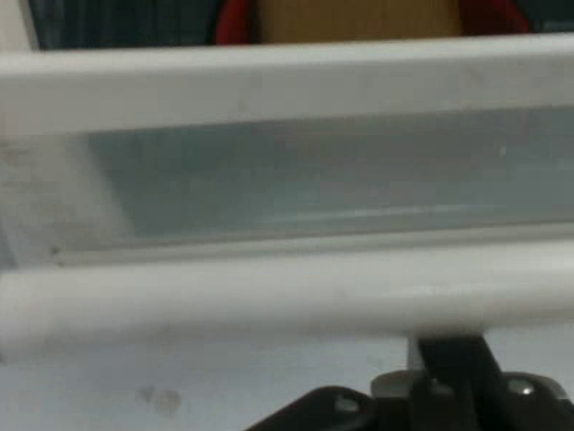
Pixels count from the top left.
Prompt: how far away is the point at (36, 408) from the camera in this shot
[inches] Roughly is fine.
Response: Approx. 16 in.

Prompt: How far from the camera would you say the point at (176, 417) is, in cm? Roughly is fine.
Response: Approx. 39 cm.

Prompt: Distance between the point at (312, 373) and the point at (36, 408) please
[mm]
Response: Approx. 124 mm.

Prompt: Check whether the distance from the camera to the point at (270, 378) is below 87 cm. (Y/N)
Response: Y.

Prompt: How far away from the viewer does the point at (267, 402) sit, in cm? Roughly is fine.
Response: Approx. 40 cm.

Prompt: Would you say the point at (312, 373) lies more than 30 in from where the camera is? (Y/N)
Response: N.

